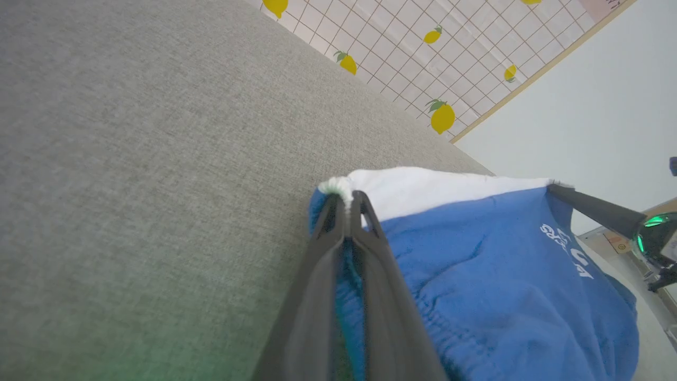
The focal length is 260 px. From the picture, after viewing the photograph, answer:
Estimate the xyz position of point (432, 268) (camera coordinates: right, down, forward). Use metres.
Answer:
(0.052, 0.048, 0.139)

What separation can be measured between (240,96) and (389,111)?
155mm

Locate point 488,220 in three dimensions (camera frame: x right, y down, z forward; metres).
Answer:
(0.114, 0.030, 0.191)

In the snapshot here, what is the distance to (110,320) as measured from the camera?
0.069 m

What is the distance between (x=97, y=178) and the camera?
86 millimetres

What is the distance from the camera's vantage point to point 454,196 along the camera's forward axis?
17.4cm

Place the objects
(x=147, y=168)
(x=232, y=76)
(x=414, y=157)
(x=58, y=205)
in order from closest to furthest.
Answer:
(x=58, y=205), (x=147, y=168), (x=232, y=76), (x=414, y=157)

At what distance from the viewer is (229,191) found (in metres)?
0.108

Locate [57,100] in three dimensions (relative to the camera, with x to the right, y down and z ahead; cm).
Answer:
(-10.7, -3.0, 9.3)

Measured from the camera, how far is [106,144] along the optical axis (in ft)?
0.306

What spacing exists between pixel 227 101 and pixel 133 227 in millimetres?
78

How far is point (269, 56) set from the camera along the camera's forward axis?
0.185 m

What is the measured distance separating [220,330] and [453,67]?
2.587 ft

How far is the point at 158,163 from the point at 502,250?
0.208m

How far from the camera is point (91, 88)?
10.2 centimetres

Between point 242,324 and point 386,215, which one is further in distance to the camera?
point 386,215

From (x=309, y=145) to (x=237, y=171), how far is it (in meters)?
0.048

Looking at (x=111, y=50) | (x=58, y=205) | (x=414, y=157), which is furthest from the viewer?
(x=414, y=157)

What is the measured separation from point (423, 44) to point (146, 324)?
0.762 m

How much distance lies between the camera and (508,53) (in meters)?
0.648

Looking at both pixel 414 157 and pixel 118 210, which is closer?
pixel 118 210

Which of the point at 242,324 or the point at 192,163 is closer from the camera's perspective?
the point at 242,324

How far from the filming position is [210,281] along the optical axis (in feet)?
0.285
